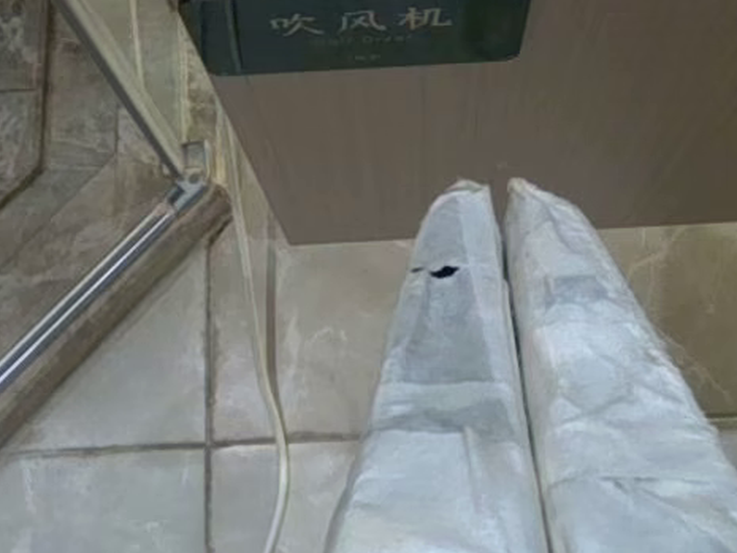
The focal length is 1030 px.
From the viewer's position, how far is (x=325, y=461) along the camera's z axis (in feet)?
2.041

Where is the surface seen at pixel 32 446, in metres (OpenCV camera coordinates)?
(-0.200, 0.100, 0.624)

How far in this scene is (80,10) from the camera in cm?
46.3

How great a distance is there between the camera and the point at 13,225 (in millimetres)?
644

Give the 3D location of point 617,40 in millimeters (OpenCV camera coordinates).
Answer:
(71, -69, 296)

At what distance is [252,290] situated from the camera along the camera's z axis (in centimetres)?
65.7

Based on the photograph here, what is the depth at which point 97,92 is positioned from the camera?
2.197 ft

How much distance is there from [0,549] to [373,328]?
0.252 meters

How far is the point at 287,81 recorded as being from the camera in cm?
30.8

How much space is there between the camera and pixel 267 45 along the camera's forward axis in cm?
28.7

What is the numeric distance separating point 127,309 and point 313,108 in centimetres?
35.2

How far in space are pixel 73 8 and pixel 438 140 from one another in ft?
0.655

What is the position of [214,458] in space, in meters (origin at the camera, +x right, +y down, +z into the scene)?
(-0.092, 0.107, 0.624)

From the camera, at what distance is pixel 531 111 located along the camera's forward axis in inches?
13.35

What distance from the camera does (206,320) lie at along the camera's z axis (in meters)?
0.651
